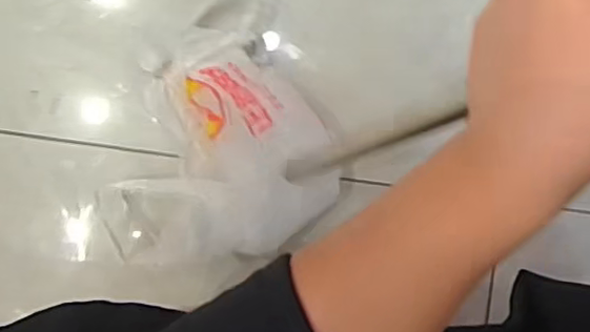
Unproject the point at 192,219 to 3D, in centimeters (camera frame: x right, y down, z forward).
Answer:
(-9.6, 4.9, 64.4)

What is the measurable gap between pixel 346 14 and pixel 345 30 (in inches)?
0.81

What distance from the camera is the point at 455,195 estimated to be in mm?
234

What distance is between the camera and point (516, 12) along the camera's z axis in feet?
0.726

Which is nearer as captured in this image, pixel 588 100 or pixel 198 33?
pixel 588 100

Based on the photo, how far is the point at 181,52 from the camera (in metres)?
0.666

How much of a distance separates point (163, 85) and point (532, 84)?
50.4cm

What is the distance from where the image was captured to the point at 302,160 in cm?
62.1

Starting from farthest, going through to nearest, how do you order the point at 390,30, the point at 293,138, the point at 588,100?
1. the point at 390,30
2. the point at 293,138
3. the point at 588,100

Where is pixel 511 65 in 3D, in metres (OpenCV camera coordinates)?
(0.077, -0.036, 0.225)

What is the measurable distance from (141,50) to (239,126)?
0.129 m

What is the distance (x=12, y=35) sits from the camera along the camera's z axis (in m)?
0.738

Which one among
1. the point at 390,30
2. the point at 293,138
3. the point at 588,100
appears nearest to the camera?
the point at 588,100

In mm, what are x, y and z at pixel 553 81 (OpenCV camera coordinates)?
(88, -29, 214)

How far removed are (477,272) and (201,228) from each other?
0.430 m

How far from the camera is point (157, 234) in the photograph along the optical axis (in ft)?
2.189

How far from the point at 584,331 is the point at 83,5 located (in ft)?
1.974

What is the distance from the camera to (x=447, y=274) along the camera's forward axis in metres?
0.231

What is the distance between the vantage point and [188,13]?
656mm

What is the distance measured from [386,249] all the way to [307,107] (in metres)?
0.401

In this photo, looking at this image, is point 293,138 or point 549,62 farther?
point 293,138

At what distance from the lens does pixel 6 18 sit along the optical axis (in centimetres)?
72.9
